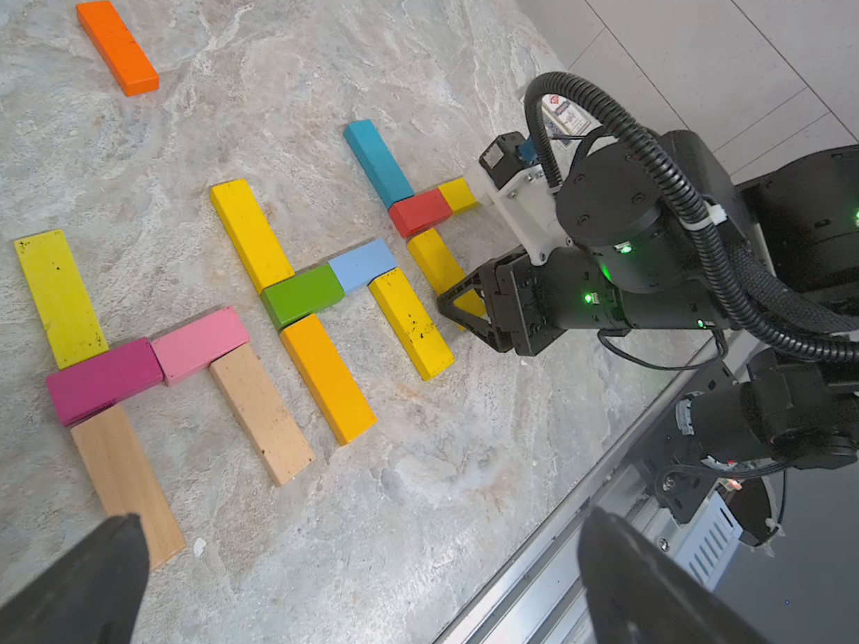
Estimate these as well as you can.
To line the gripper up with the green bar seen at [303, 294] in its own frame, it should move 4.8cm left and 9.5cm down.
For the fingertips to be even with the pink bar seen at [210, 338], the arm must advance 20.4cm.
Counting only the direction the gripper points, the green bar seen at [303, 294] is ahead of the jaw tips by 25.1cm.
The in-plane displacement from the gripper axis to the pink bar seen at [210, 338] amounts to 10.7cm left and 10.0cm down.
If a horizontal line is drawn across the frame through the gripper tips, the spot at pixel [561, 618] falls below it.
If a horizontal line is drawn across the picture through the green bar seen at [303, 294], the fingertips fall below it.
